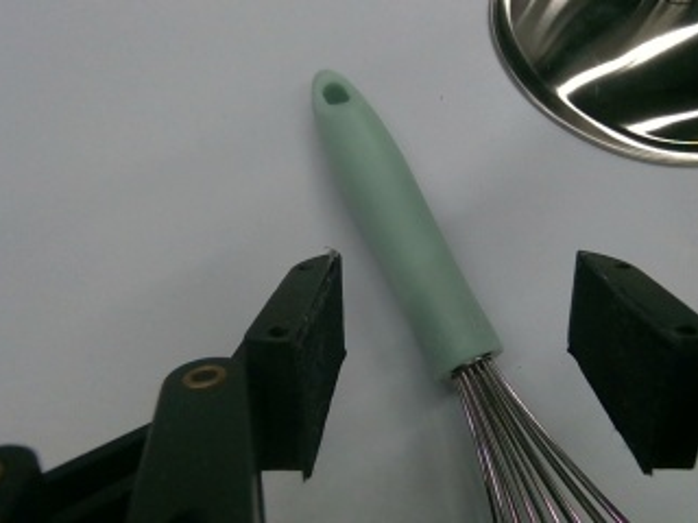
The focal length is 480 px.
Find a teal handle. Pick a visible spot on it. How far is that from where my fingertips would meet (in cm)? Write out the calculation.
Where the fingertips would meet: pixel (448, 293), depth ≈ 11.4 cm
Teal handle: pixel (454, 332), depth ≈ 13.6 cm
Ahead = object depth − fingertip depth = 13.6 − 11.4 = 2.2 cm
Right of the fingertips ≈ 0.4 cm
Down from the fingertips ≈ 1.3 cm
Total distance = √(ahead² + right² + down²) = √(2.2² + 0.4² + 1.3²) = 2.6 cm
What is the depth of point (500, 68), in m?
0.20
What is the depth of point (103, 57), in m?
0.20
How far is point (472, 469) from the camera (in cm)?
14.4
